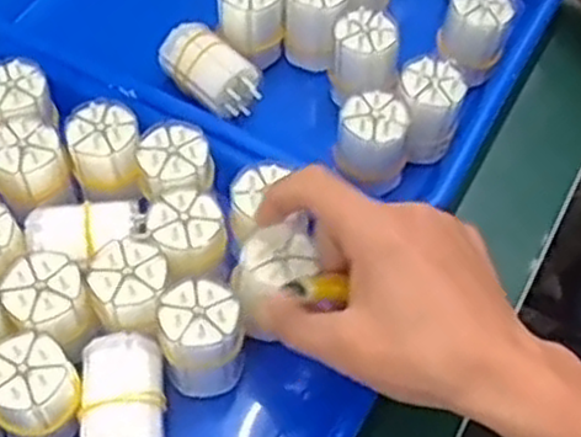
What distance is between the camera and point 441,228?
40.7cm

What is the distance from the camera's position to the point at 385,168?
512 mm

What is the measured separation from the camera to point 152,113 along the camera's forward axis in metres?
0.532

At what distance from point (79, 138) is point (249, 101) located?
0.113m

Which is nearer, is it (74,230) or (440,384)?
(440,384)

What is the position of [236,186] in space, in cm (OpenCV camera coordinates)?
(-2.8, -1.6, 45.6)

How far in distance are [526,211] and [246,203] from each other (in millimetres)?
253

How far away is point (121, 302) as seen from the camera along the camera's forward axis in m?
0.423

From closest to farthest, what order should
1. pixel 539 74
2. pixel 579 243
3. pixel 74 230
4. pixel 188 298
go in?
pixel 188 298
pixel 74 230
pixel 539 74
pixel 579 243

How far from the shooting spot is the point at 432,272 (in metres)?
0.383

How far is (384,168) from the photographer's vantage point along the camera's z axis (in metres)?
0.512

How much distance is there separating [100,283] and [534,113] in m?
0.338

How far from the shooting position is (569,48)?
619 millimetres

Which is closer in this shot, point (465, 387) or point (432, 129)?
point (465, 387)

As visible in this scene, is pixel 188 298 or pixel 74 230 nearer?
pixel 188 298

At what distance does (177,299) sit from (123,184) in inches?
3.91

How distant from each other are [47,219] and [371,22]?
218 mm

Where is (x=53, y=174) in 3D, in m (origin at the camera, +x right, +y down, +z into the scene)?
(-0.127, -0.024, 0.476)

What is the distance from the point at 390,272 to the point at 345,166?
141 millimetres

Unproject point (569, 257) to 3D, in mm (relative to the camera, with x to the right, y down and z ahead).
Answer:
(242, 34, 771)

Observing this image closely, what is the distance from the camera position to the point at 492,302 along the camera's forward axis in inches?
15.55

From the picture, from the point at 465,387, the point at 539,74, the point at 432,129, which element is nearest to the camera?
the point at 465,387

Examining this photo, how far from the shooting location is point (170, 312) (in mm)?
416
